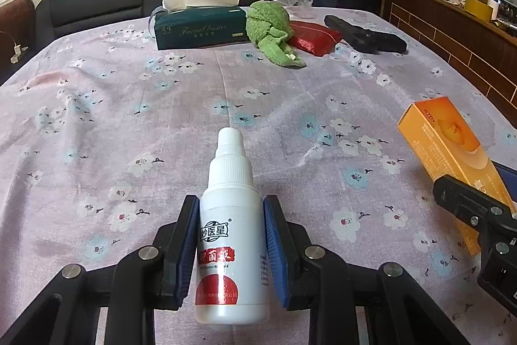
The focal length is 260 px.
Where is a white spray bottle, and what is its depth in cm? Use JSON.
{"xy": [232, 294], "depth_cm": 8.3}
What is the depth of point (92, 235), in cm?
15.5
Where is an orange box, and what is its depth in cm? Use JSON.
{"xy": [436, 131], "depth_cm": 11.9}
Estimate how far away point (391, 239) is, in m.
0.14
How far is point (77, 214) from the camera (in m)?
0.17
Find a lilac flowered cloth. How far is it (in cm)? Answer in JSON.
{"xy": [88, 150], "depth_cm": 22.2}
